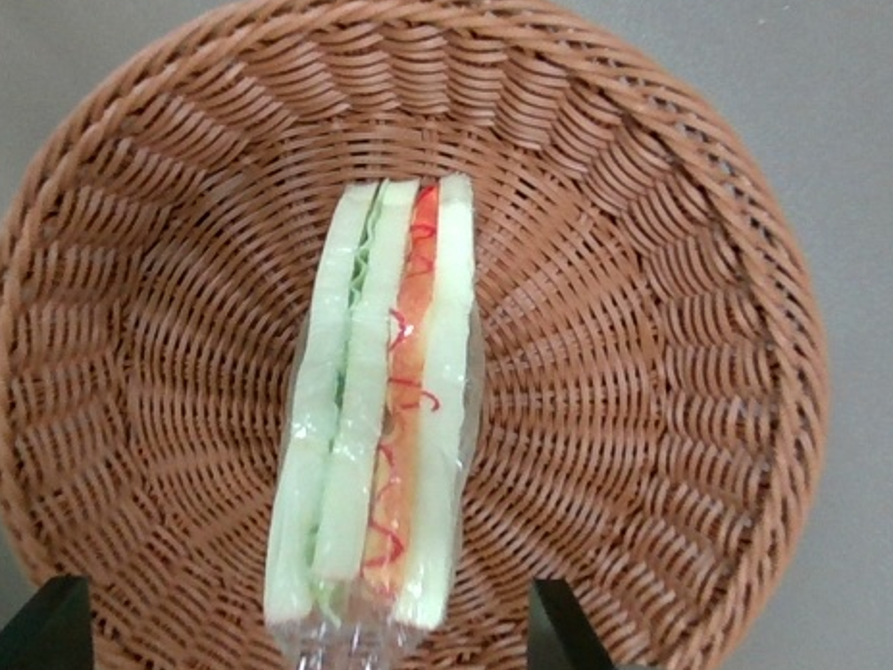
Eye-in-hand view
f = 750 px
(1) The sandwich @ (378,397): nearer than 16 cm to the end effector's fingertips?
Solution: Yes.
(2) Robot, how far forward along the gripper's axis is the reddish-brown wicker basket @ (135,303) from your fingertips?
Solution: I'd say 15 cm.
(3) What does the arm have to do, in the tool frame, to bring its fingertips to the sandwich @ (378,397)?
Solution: Measured from the fingertips in the gripper's frame, the sandwich @ (378,397) lies 1 cm to the right, 3 cm up and 5 cm forward.
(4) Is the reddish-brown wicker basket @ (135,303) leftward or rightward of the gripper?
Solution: That's left.
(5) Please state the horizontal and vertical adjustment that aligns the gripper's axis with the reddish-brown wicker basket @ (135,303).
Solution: You'd move 8 cm to the left and 5 cm up.
